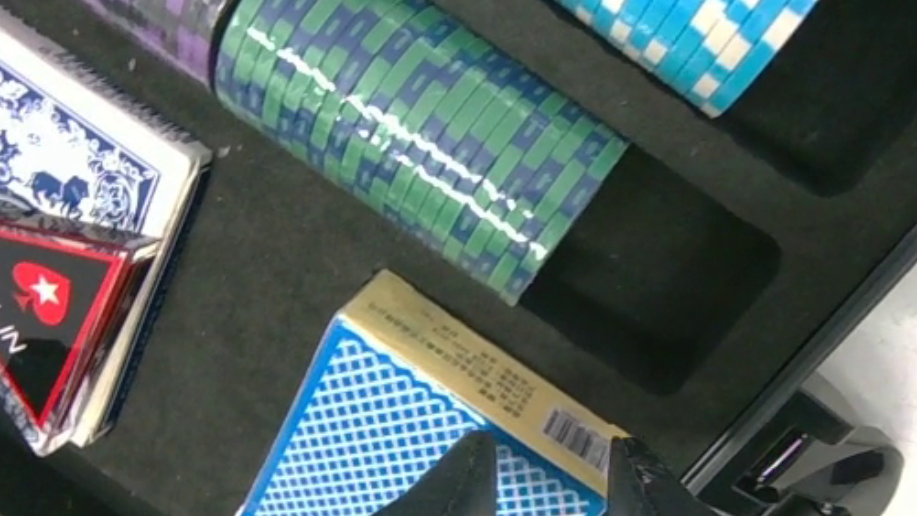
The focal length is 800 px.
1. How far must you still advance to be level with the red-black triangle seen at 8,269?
Ignoring sideways offset, the red-black triangle seen at 8,269 is ahead of the fingertips along the tool axis by 4.3 centimeters.
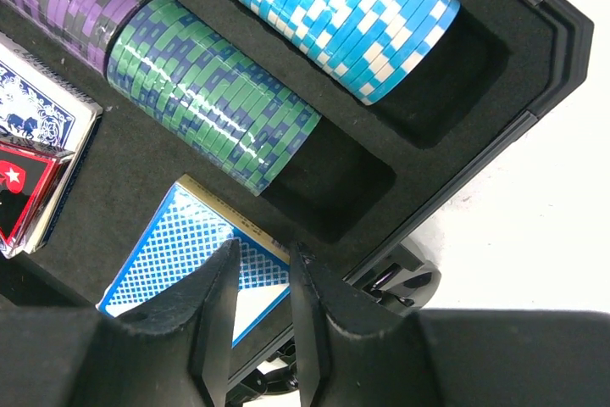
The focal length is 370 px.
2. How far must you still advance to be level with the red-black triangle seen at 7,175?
Ignoring sideways offset, the red-black triangle seen at 7,175 is ahead of the fingertips along the tool axis by 2.7 centimeters.
